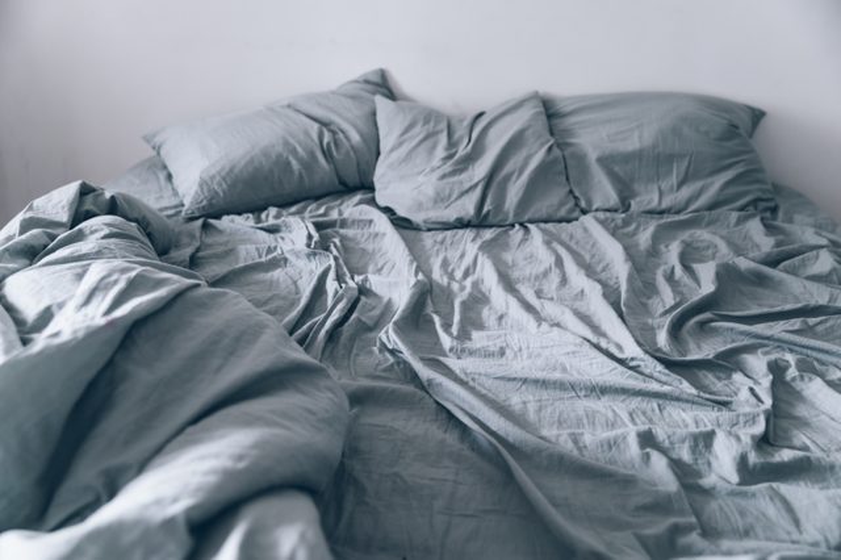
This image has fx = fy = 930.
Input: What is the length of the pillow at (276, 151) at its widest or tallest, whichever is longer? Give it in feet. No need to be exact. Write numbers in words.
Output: two feet
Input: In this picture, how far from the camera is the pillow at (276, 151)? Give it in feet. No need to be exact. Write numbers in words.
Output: eight feet
